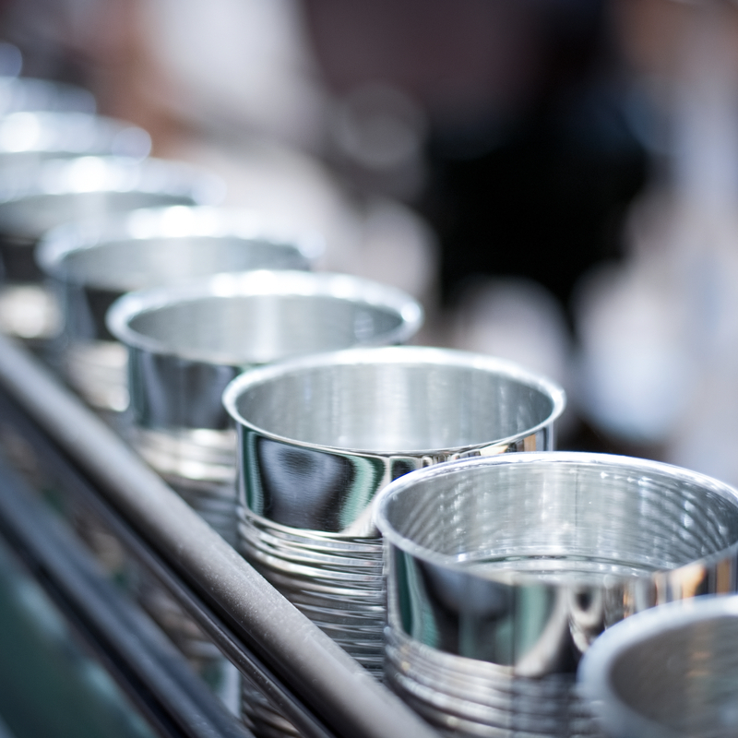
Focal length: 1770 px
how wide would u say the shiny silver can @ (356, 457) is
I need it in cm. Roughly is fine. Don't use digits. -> Seven centimetres.
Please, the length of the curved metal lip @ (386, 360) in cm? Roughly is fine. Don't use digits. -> Eight centimetres.
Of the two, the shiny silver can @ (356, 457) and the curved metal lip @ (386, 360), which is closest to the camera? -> The shiny silver can.
